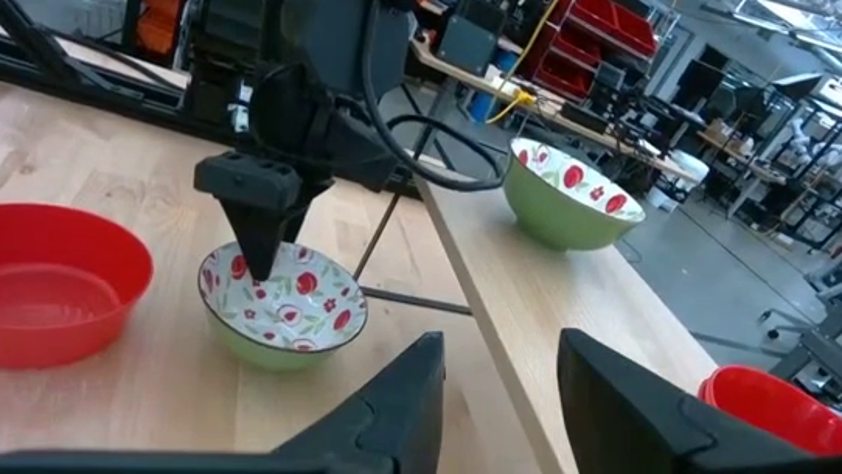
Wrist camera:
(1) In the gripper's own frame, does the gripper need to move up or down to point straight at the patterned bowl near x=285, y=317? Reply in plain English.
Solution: Shift down.
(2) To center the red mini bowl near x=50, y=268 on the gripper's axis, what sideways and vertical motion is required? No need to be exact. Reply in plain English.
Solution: Shift 0.29 metres to the left and 0.07 metres down.
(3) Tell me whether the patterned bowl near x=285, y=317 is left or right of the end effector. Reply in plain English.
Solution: Left, no doubt.
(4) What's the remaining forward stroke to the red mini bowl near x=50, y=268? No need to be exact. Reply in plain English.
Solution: Around 0.23 metres forward.
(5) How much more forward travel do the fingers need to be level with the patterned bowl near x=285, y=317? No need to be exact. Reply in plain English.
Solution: Around 0.27 metres to go.
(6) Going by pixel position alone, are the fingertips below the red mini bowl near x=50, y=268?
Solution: Yes.
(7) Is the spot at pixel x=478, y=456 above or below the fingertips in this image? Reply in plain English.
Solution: The spot at pixel x=478, y=456 appears below the fingertips in the image.
